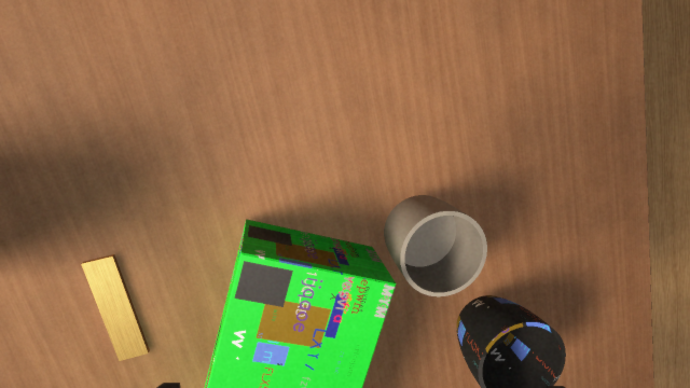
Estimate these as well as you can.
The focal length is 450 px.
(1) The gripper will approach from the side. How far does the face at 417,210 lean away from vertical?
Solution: ~1 deg
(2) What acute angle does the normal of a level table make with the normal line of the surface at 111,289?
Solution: ~0 deg
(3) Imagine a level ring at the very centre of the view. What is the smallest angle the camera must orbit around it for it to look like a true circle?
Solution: ~17 deg
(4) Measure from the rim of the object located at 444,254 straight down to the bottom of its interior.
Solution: ~1.4 in
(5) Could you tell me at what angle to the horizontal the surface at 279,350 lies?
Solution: ~0 deg
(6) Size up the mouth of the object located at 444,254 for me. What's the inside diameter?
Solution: ~1.9 in
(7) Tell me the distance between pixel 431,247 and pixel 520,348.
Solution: ~4.0 in
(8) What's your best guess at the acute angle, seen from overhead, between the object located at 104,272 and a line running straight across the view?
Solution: ~79 deg
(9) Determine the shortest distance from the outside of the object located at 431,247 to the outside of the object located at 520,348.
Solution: ~1.4 in
